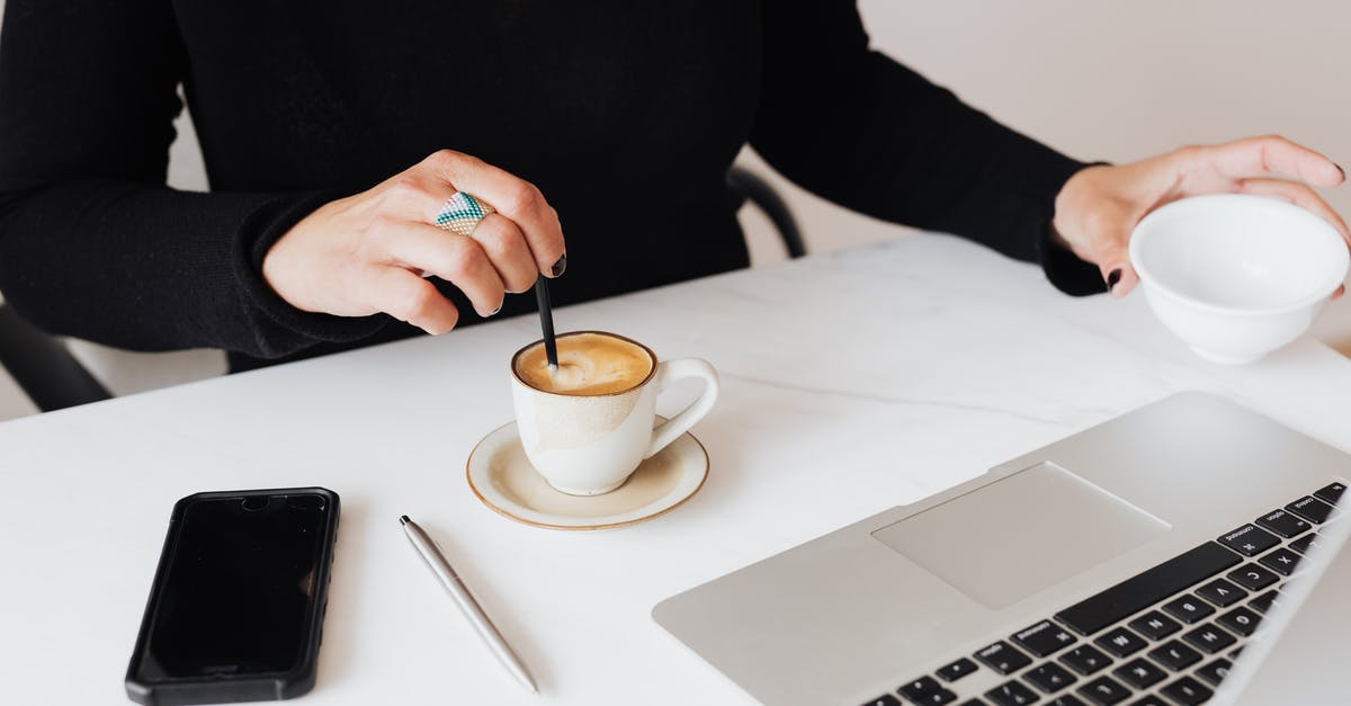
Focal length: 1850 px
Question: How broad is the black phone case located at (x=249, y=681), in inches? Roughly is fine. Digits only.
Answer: 3

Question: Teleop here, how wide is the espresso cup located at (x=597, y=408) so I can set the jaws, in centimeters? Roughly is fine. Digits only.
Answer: 8

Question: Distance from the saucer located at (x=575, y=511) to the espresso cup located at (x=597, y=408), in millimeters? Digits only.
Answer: 61

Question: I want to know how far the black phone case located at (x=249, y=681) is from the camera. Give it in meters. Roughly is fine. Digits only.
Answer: 0.81

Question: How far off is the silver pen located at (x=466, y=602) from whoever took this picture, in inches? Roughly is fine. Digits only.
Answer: 35

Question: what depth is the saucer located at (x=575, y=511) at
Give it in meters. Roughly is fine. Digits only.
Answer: 0.94

